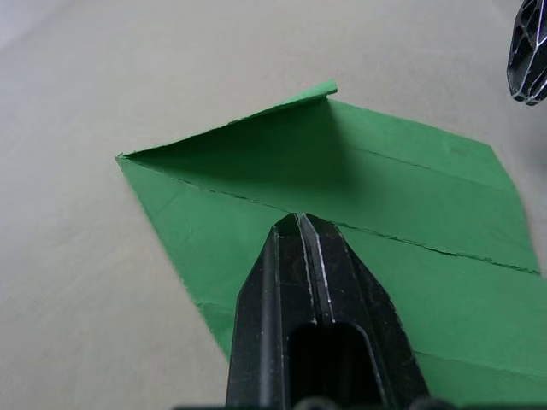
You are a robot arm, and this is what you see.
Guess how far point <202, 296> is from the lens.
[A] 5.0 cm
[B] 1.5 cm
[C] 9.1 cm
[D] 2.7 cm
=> [C]
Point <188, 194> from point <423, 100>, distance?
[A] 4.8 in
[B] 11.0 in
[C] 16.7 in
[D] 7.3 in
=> [A]
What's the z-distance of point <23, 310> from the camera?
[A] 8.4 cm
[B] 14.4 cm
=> [A]
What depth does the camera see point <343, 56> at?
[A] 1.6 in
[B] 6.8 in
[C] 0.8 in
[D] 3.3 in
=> [B]
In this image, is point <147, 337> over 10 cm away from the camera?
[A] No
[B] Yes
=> [A]
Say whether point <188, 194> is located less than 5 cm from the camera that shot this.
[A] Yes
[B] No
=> [B]
